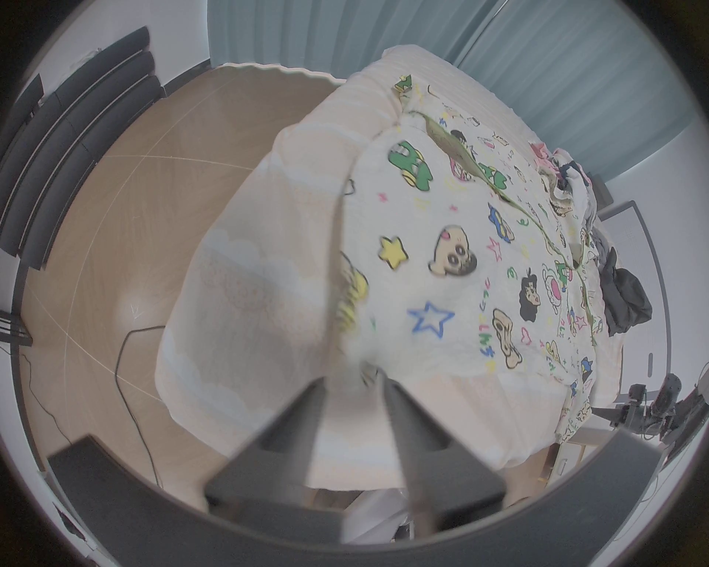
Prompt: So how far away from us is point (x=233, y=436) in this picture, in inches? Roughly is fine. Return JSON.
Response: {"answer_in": 3}

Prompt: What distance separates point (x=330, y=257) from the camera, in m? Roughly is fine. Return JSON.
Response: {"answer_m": 0.11}

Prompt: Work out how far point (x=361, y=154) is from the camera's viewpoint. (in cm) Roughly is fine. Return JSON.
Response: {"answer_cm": 14}

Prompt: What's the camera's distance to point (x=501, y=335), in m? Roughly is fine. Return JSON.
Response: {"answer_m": 0.13}

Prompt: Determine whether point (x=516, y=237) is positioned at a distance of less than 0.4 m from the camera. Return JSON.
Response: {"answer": true}

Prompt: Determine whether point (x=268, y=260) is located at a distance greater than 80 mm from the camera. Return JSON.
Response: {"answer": true}

